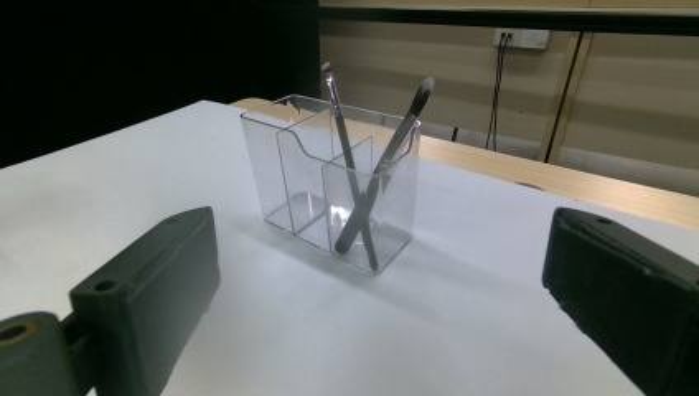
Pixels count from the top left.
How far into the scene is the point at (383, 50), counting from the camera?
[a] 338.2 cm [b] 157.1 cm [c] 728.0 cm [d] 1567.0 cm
[b]
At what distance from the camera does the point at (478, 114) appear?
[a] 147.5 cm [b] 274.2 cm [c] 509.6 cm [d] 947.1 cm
[a]
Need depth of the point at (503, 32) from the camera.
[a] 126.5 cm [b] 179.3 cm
[a]
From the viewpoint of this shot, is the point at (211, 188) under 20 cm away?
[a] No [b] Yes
[a]
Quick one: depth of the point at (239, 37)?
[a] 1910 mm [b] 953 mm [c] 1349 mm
[c]
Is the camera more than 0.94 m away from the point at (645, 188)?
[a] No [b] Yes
[a]
